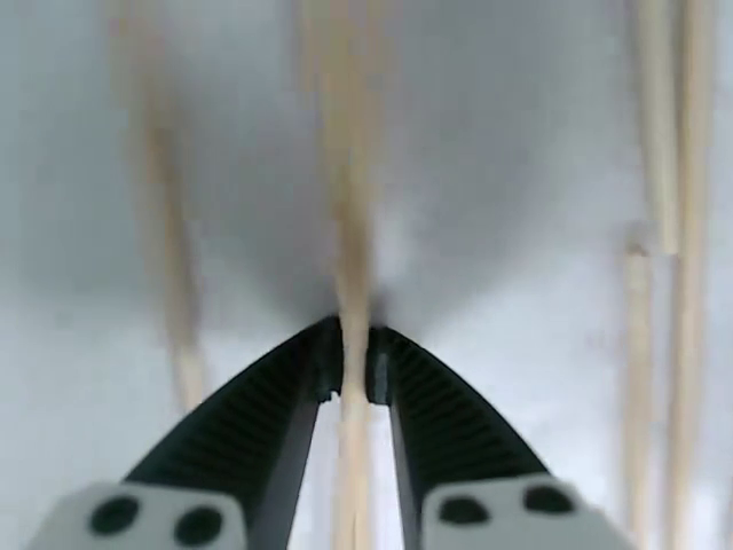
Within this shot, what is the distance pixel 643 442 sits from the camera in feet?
0.475

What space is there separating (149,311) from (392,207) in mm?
64

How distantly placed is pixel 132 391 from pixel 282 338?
43 mm

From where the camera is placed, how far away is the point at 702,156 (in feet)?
0.362

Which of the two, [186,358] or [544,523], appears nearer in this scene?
[544,523]

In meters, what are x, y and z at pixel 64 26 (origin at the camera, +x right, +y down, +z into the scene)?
(-0.060, -0.048, 0.099)

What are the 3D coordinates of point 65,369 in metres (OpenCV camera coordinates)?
(-0.080, 0.024, 0.133)

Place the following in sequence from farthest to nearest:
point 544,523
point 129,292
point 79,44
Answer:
point 129,292 → point 79,44 → point 544,523

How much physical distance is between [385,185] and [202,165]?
4.0 centimetres

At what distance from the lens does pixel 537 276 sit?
12.3 centimetres

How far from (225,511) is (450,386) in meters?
0.050

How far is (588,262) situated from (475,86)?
0.160 ft

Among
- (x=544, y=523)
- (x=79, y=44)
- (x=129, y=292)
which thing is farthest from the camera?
(x=129, y=292)

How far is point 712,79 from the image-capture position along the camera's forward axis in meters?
0.103

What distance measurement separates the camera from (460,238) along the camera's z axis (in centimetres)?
11.9

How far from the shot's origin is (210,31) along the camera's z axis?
100 millimetres

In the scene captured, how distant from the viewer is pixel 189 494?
0.076 meters

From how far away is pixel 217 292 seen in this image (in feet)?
0.408

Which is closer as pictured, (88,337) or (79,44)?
(79,44)

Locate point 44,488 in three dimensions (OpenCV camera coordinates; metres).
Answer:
(-0.096, 0.061, 0.149)

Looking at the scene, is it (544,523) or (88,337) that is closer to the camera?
(544,523)

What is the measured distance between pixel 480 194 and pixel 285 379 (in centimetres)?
5.8

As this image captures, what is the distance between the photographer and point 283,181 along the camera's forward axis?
0.371ft
